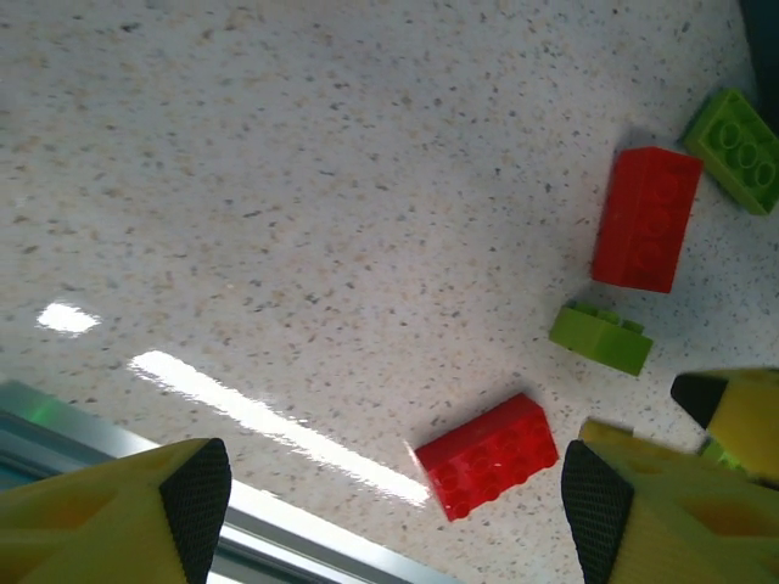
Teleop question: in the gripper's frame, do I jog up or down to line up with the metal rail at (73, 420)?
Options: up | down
down
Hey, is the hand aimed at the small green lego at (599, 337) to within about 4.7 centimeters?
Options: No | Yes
No
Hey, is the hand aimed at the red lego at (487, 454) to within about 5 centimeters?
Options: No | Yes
No
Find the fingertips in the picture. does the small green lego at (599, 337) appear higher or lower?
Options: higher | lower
higher
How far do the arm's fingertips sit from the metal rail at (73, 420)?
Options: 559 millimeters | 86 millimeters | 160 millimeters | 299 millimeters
160 millimeters
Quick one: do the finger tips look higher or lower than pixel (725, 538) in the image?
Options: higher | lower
higher
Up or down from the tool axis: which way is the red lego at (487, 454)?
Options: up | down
down
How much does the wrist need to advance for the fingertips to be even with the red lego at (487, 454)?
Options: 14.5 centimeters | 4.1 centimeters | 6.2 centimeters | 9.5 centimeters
9.5 centimeters
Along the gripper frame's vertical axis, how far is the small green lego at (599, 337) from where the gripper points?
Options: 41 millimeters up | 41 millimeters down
41 millimeters down
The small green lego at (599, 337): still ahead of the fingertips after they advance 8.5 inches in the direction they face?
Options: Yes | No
No
